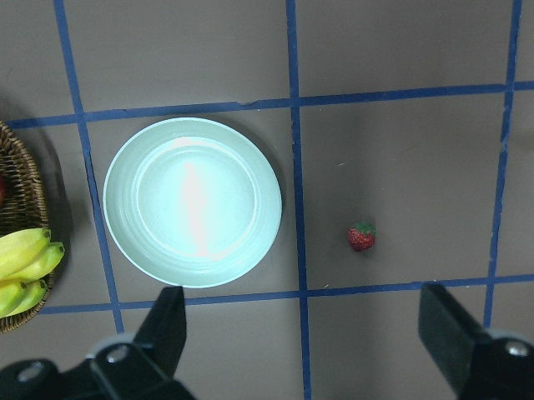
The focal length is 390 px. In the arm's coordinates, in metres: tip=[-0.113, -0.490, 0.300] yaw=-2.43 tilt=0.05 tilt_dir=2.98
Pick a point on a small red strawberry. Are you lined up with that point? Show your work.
Small red strawberry: pixel (360, 235)
Where the gripper would land: (280, 169)
Offset right in the picture ≈ 0.089 m
Offset up in the picture ≈ -0.076 m
Picture right, in the arm's axes = (cos(yaw), sin(yaw)) = (cos(-2.43), sin(-2.43)) = (-0.757, -0.653)
Picture up, in the arm's axes = (-sin(yaw), cos(yaw)) = (0.653, -0.757)
Move = offset right × picture right + offset up × picture up = 0.089 × (-0.757, -0.653) + (-0.076) × (0.653, -0.757) = (-0.117, -0.001) m
Goal = tip + move = (-0.113, -0.490) + (-0.117, -0.001) = (-0.230, -0.491) m
Length of the move = √((-0.117)² + (-0.001)²) = 0.117 m
Lined up (within 0.02 m)? 0.117 ≥ 0.02, so no
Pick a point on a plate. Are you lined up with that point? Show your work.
Plate: pixel (193, 199)
Where the gripper would land: (280, 169)
Offset right in the picture ≈ -0.101 m
Offset up in the picture ≈ -0.032 m
Picture right, in the arm's axes = (cos(yaw), sin(yaw)) = (cos(-2.43), sin(-2.43)) = (-0.757, -0.653)
Picture up, in the arm's axes = (-sin(yaw), cos(yaw)) = (0.653, -0.757)
Move = offset right × picture right + offset up × picture up = -0.101 × (-0.757, -0.653) + (-0.032) × (0.653, -0.757) = (0.056, 0.090) m
Goal = tip + move = (-0.113, -0.490) + (0.056, 0.090) = (-0.057, -0.400) m
Length of the move = √(0.056² + 0.090²) = 0.106 m
Lined up (within 0.02 m)? 0.106 ≥ 0.02, so no
